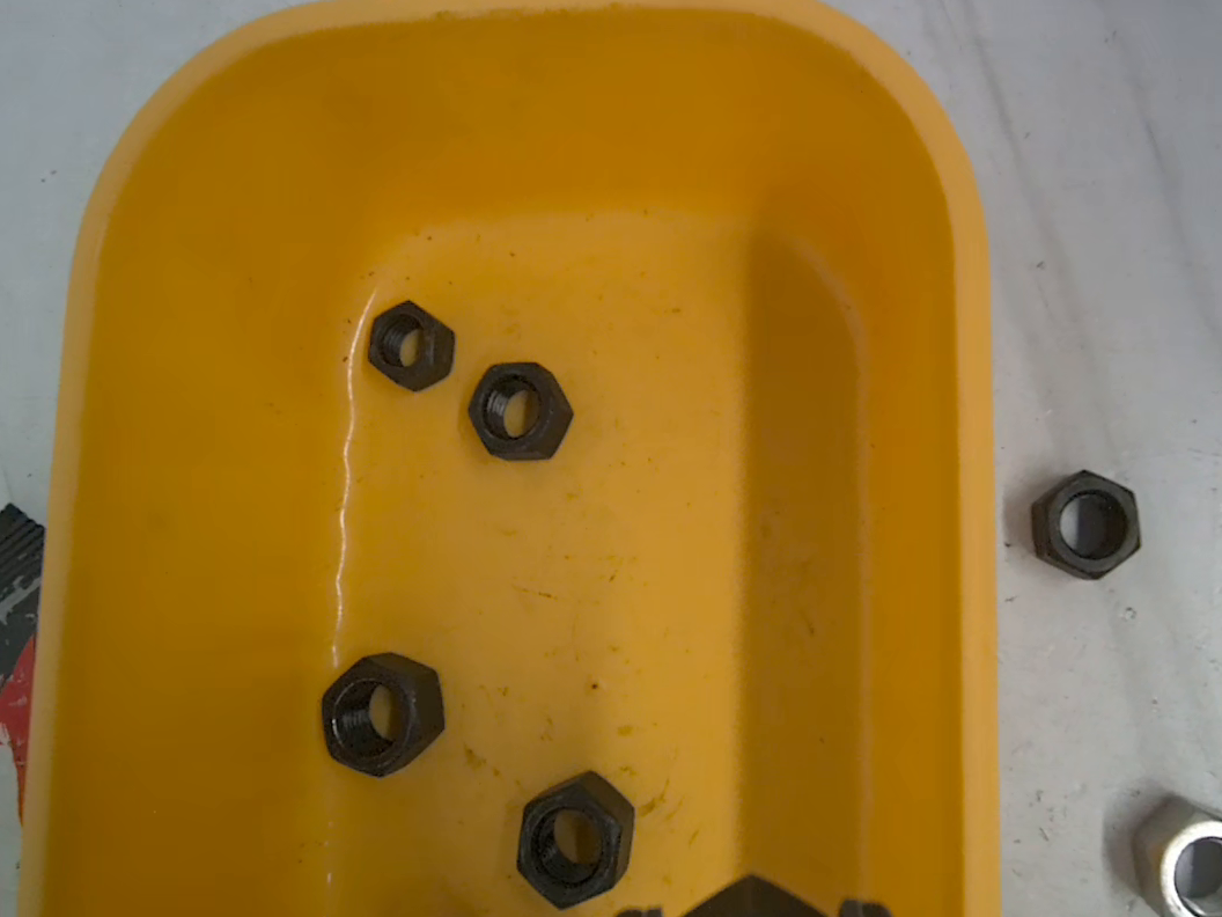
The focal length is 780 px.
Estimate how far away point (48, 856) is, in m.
0.129
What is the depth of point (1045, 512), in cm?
17.3
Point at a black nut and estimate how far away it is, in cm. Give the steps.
Location: (569, 881)
Edges: (538, 796), (615, 884)
Size in the image = √((615 − 538)² + (884 − 796)²) = 117 px
Physical size ≈ 2.4 cm
Distance from the camera = focal length × physical size / size in the image = 780 × 2.4 / 117 = 16.0 cm
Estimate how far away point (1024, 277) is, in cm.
18.5
